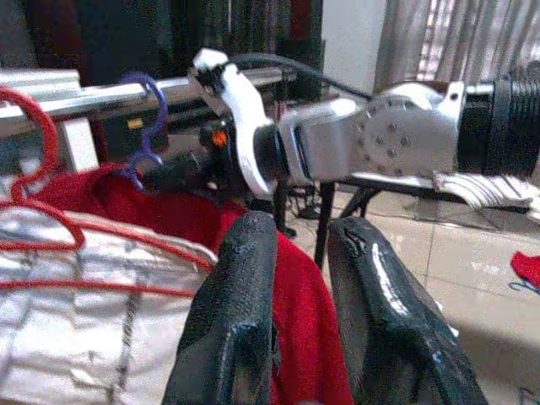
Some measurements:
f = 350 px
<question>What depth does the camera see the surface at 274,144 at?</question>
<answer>256 mm.</answer>
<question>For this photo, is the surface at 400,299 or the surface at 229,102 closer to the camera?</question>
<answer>The surface at 400,299.</answer>
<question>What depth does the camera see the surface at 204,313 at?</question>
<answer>64 mm.</answer>
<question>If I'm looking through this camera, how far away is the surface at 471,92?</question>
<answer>199 mm.</answer>
